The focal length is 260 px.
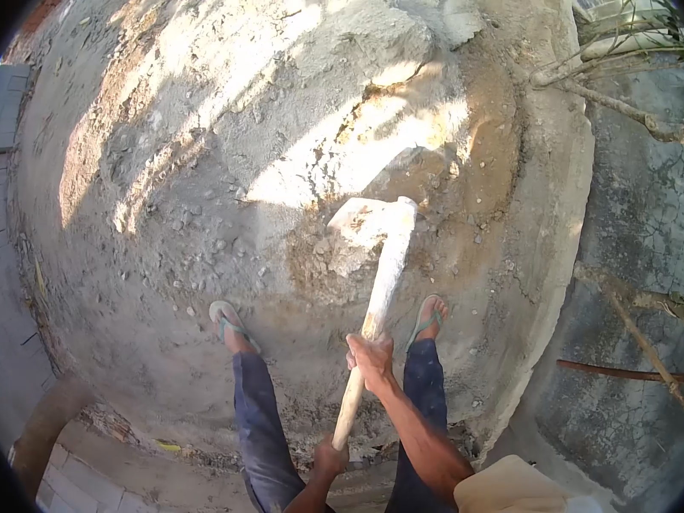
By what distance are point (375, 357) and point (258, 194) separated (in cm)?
52.0

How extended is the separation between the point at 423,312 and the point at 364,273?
0.37 meters

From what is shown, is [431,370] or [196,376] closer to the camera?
[431,370]

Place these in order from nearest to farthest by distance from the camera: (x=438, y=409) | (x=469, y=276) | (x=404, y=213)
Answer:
1. (x=404, y=213)
2. (x=438, y=409)
3. (x=469, y=276)

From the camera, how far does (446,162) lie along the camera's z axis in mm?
641

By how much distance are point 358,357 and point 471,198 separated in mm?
636

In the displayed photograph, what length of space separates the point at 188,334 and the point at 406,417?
33.85 inches

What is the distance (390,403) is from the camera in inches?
15.94

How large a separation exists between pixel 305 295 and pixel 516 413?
1.82 metres

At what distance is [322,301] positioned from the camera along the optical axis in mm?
843

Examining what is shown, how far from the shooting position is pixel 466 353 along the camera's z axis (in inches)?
40.90

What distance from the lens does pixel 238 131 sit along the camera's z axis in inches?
22.17

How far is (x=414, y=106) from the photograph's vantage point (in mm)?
559

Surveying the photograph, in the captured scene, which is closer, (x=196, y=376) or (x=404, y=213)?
(x=404, y=213)

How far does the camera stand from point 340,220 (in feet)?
1.97

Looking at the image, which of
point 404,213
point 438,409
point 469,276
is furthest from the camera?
point 469,276

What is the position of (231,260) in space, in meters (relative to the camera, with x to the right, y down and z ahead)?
(-0.342, 0.012, 0.766)

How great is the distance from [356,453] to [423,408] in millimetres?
680

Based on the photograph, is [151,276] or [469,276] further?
[469,276]

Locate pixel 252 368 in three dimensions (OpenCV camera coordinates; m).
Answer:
(-0.288, 0.354, 0.749)

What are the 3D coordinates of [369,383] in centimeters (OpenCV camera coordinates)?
(4.8, 22.9, 43.6)

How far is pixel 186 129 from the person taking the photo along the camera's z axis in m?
0.54

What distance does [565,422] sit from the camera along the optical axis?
893 mm
